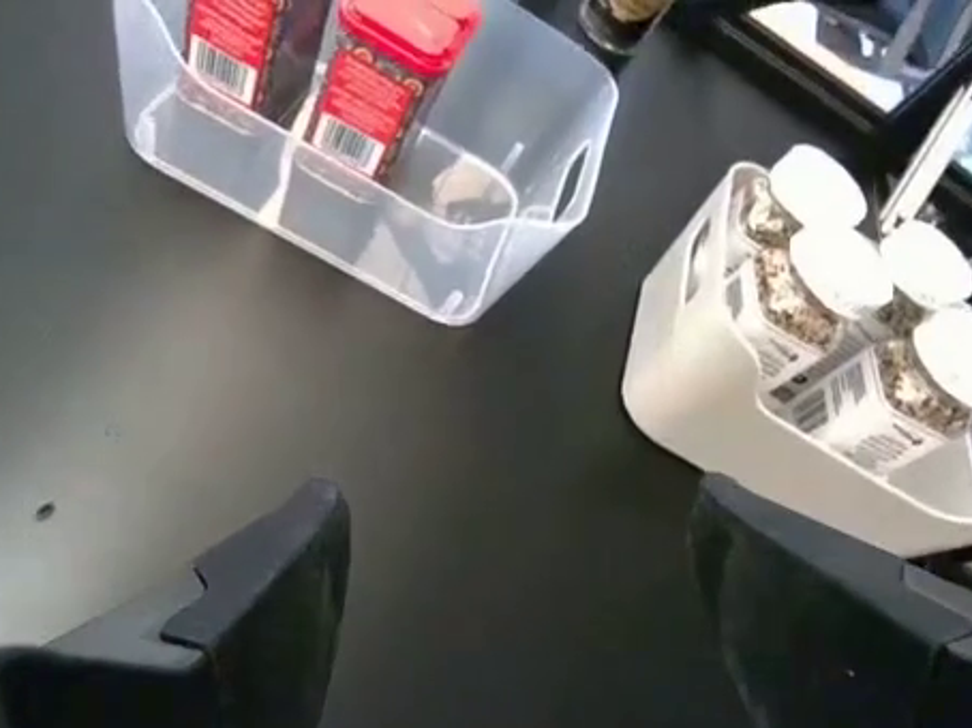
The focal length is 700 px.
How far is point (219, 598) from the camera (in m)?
0.066
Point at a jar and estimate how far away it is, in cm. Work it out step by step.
Pixel: (812, 285)
Edges: (742, 335), (877, 256)
Span in pixels = sqrt((877 - 742)^2 + (335 - 256)^2) = 156 px
Real span: about 6.5 cm
Distance from the camera = focal length * real span / span in pixels = 700 * 6.5 / 156 = 29.2 cm
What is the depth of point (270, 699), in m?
0.073
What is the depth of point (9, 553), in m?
0.207
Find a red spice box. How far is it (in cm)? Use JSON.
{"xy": [401, 35], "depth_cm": 27.0}
